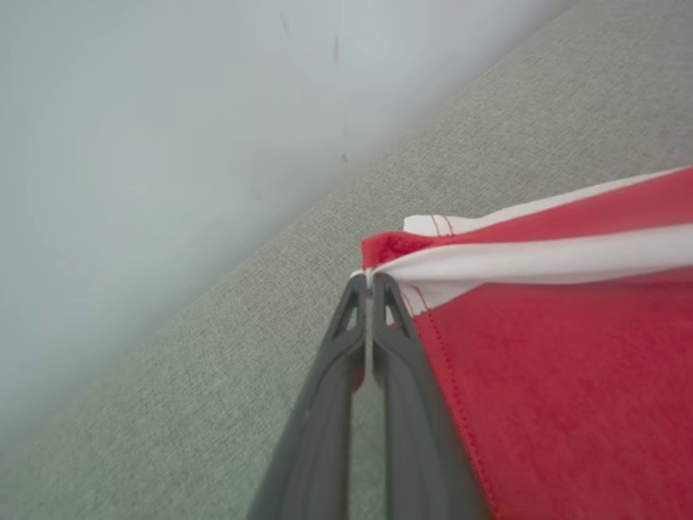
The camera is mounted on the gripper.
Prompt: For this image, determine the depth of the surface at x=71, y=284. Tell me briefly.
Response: Close to 27.7 cm.

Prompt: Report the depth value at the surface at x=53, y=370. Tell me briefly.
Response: 30.1 cm or so.

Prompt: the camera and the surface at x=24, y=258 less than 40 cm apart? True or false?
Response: true

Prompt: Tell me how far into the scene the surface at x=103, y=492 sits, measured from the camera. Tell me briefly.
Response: Roughly 13.7 cm.

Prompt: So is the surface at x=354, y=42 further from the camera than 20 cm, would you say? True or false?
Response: true

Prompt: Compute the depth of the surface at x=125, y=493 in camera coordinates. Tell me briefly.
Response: Its depth is about 13.4 cm.

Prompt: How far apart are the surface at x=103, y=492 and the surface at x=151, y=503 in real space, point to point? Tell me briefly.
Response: roughly 2.6 cm

